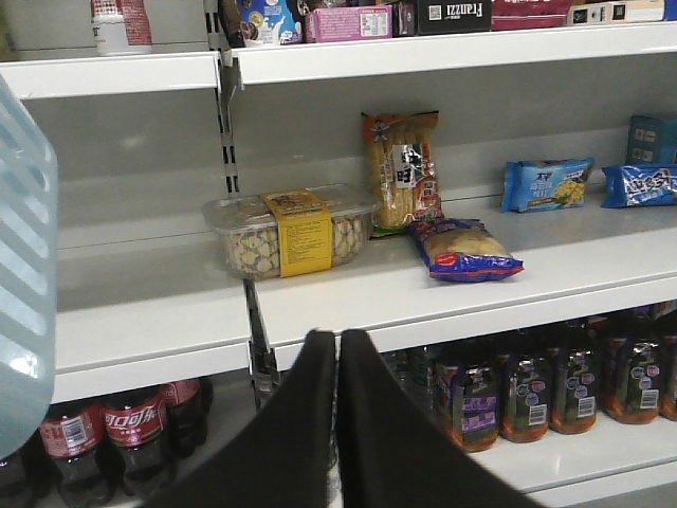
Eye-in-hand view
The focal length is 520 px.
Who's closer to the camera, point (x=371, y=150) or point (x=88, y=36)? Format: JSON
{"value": "point (x=88, y=36)"}

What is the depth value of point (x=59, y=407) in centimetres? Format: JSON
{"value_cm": 68.0}

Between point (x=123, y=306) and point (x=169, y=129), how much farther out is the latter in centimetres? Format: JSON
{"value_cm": 15.2}

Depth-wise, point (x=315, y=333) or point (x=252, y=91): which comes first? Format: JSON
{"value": "point (x=315, y=333)"}

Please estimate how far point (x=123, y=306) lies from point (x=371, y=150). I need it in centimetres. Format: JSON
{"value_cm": 45.1}

